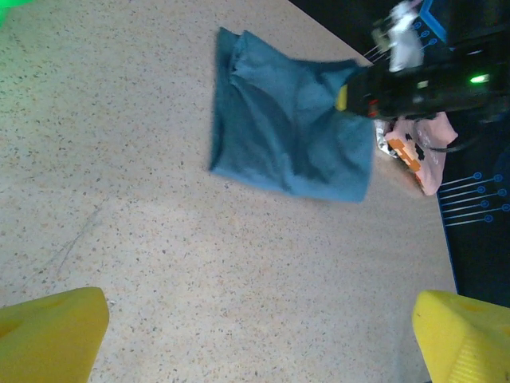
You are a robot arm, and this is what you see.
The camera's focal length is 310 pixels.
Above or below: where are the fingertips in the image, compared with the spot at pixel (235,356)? Above
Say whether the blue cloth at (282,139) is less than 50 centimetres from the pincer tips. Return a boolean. True
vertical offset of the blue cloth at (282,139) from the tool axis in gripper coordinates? Down 6.9 centimetres
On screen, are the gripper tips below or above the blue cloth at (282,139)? Below
